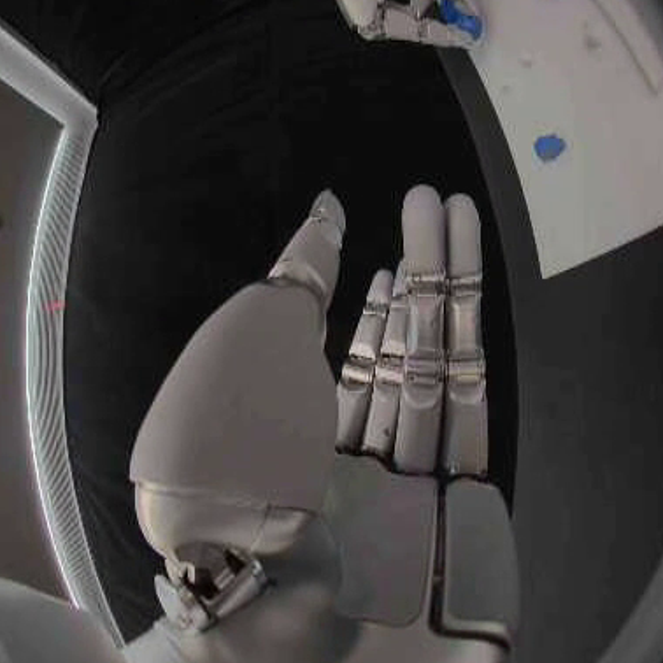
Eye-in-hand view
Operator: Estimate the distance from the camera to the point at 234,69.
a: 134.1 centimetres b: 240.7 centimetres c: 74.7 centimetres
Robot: c
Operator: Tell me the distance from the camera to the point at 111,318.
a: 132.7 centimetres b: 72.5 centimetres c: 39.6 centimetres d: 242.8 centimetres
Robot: b
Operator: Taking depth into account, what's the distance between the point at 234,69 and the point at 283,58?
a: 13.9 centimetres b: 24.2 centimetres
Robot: b
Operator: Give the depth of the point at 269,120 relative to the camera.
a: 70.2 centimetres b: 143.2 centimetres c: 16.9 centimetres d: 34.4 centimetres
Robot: a
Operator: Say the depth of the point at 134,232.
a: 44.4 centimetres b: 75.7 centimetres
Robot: b
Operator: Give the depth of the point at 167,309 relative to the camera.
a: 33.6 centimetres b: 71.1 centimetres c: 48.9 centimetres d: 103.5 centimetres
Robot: b
